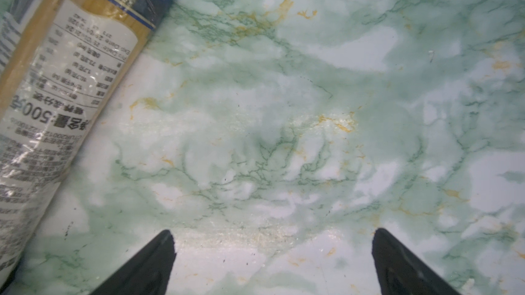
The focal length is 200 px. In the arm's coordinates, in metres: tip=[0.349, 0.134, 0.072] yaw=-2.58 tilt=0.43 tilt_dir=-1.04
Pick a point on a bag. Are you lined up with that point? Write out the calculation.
Bag: pixel (42, 104)
Where the gripper would land: (268, 191)
Error right in the image ~ -0.132 m
Error up in the image ~ 0.061 m
Image right, in the arm's axes = (cos(yaw), sin(yaw)) = (cos(-2.58), sin(-2.58)) = (-0.846, -0.533)
Image up, in the arm's axes = (-sin(yaw), cos(yaw)) = (0.533, -0.846)
Move = error right * image right + error up * image up = -0.132 * (-0.846, -0.533) + 0.061 * (0.533, -0.846) = (0.144, 0.019) m
Target = tip + move = (0.349, 0.134) + (0.144, 0.019) = (0.493, 0.153) m
Distance to move = sqrt(0.144**2 + 0.019**2) = 0.145 m
Lined up (within 0.02 m)? 0.145 >= 0.02, so no
